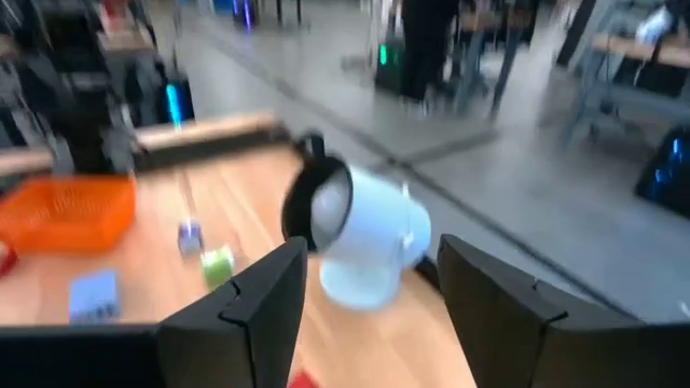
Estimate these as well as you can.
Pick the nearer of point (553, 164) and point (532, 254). point (532, 254)
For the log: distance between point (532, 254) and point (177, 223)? 1.76 meters
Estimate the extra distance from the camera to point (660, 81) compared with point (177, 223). 1.74 meters
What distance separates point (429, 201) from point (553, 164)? 1.18 meters
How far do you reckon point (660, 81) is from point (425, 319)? 2.86 meters
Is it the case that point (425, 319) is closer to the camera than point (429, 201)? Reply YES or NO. YES
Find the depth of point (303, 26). 6.23 meters
